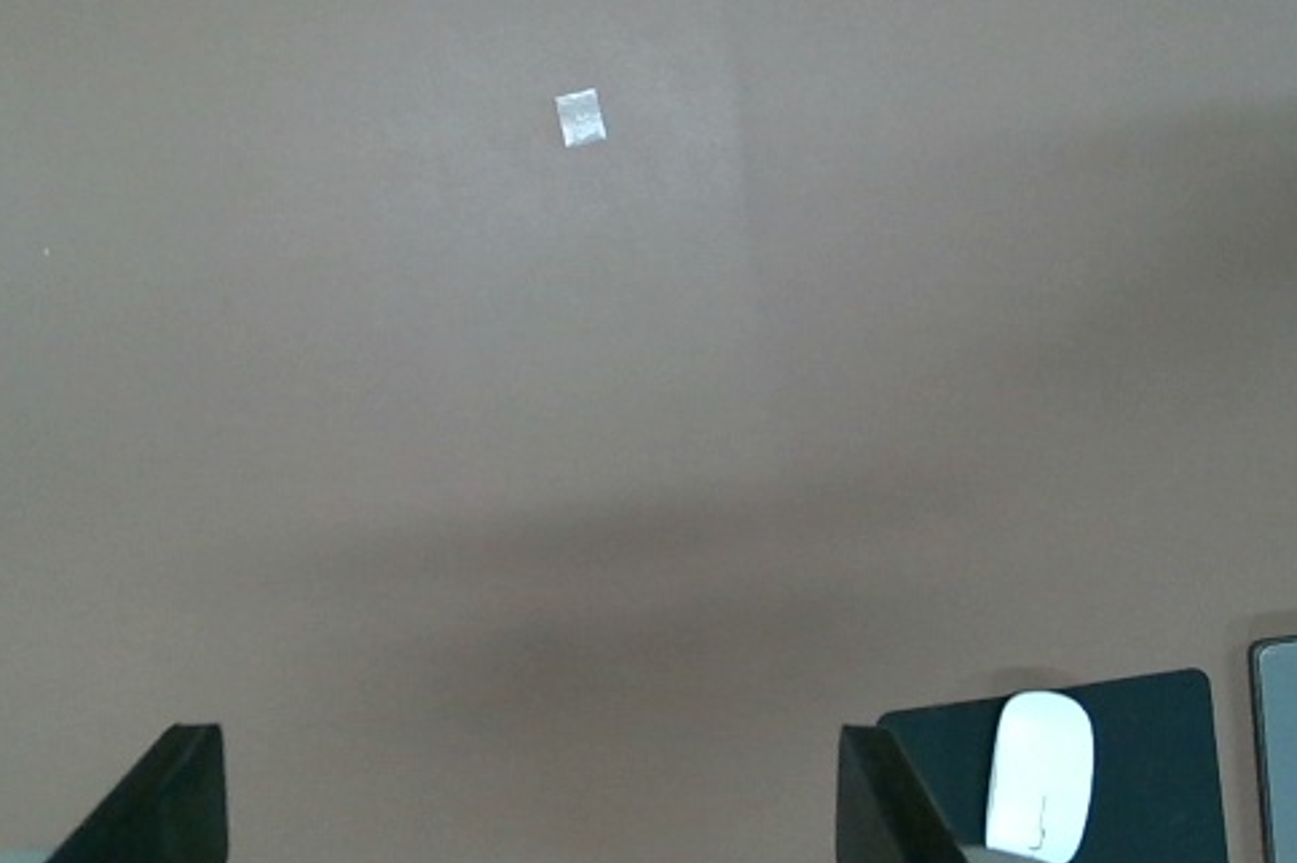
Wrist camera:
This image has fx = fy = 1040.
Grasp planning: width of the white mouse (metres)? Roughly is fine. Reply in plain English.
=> The white mouse is roughly 0.06 m across.
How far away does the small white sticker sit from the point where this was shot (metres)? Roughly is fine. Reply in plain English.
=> The picture puts the small white sticker at a depth of 0.61 m.
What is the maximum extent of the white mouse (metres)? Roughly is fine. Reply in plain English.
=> The real-world length of the white mouse comes to approximately 0.10 m.
